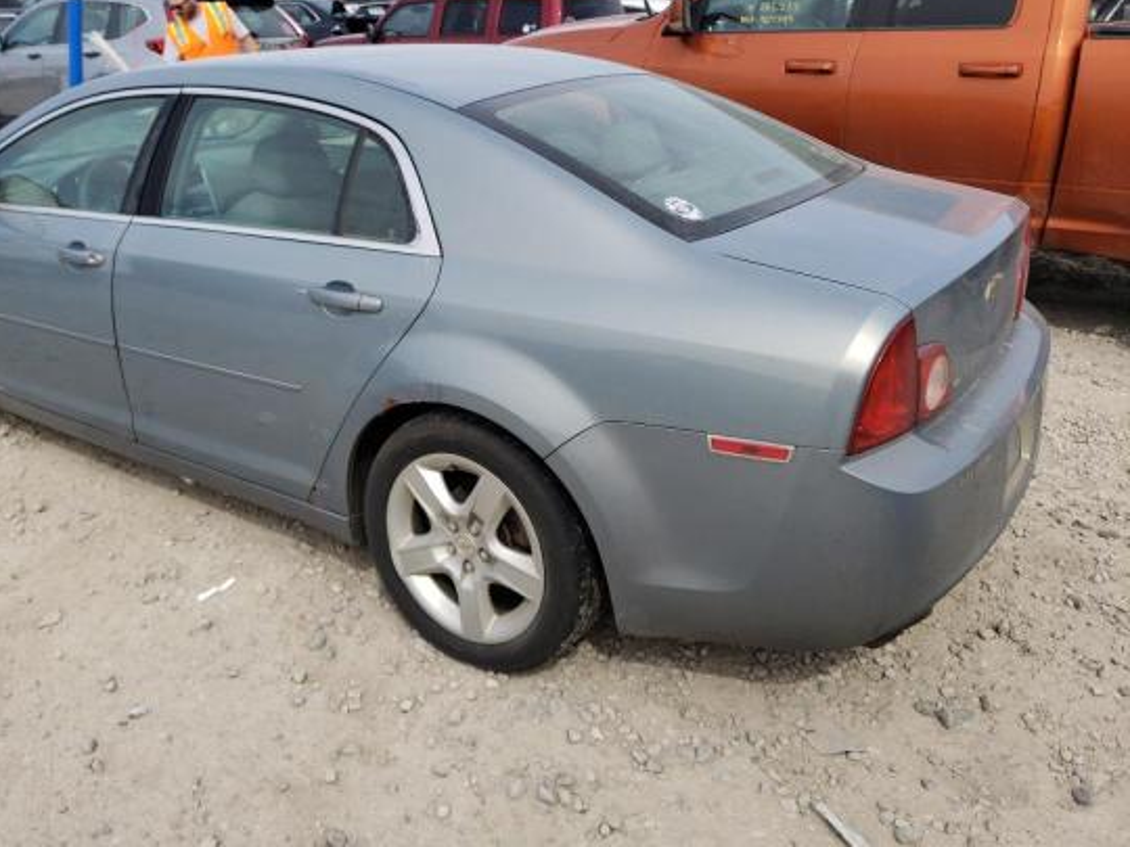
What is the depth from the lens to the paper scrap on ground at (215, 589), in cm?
321.5
